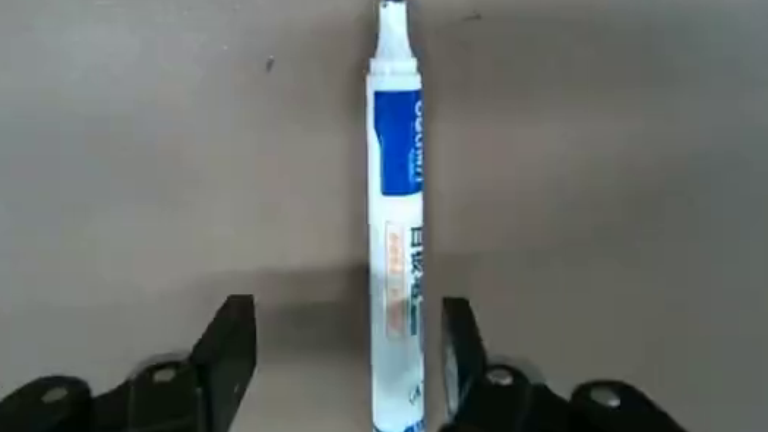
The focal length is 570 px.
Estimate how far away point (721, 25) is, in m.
0.16
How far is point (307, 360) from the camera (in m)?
0.17
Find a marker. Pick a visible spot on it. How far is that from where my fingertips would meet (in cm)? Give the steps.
Where the fingertips would meet: pixel (349, 322), depth: about 15.6 cm
Marker: pixel (395, 85), depth: about 14.9 cm
Ahead = object depth - fingertip depth = 14.9 - 15.6 = -0.7 cm
Right of the fingertips: about 1.2 cm
Down from the fingertips: about -6.4 cm
Distance = sqrt(ahead^2 + right^2 + down^2) = sqrt((-0.7)^2 + 1.2^2 + (-6.4)^2) = 6.5 cm
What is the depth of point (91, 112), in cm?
16.3
